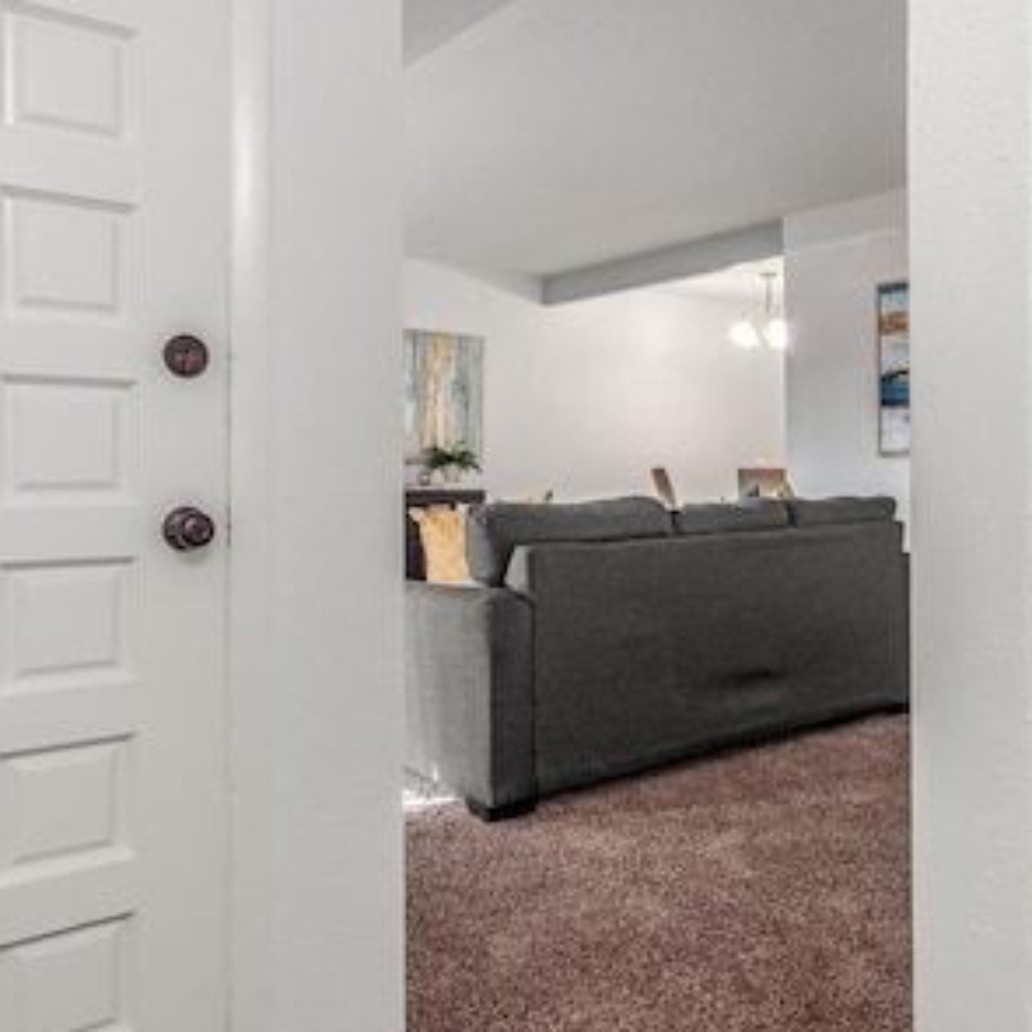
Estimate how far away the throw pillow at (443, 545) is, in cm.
400.2
